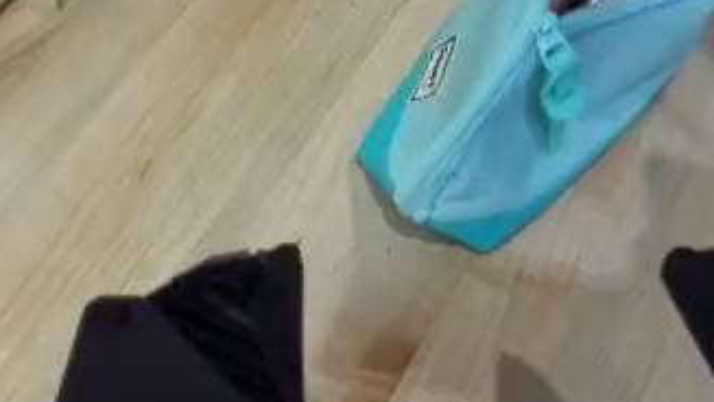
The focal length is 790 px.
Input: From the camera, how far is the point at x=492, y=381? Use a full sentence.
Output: Looking through the camera, the point at x=492, y=381 is about 0.336 m away.
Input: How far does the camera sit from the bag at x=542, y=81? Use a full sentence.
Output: The photo places the bag at x=542, y=81 at a depth of 0.301 m.
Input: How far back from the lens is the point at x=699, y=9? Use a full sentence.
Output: From the look of it, the point at x=699, y=9 is 0.329 m from the camera.
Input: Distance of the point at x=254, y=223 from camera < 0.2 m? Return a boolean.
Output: False
